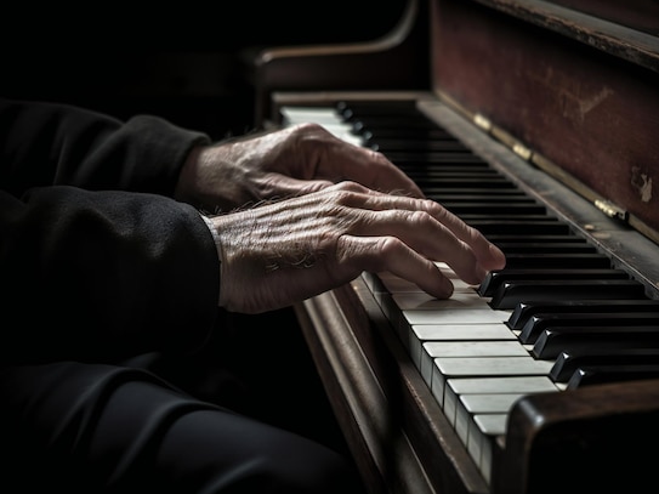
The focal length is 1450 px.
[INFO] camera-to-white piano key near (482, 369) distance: 66.0 cm
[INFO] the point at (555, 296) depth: 73.1 cm
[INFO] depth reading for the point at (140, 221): 74.6 cm
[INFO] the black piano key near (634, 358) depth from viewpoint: 65.4 cm
